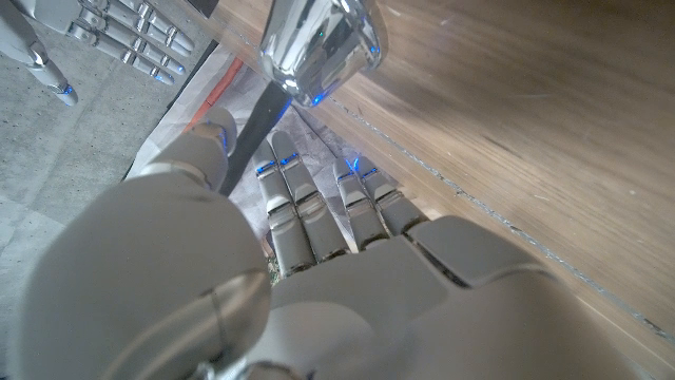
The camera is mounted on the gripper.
| distance camera to the point at (137, 132) (meters) | 0.815 |
| the point at (53, 78) to the point at (246, 96) straight line (meters) | 0.483 |
| foreground pick, the point at (328, 23) vs the point at (246, 96) | point at (328, 23) |
| closest between the point at (53, 78) and the point at (435, 124) | point at (435, 124) |
| the point at (435, 124) → the point at (137, 132) length (meters) | 0.999 |
| the point at (328, 23)–the point at (178, 90) distance (meters) | 0.945 |
| the point at (606, 326) observed depth (meters) | 0.305 |
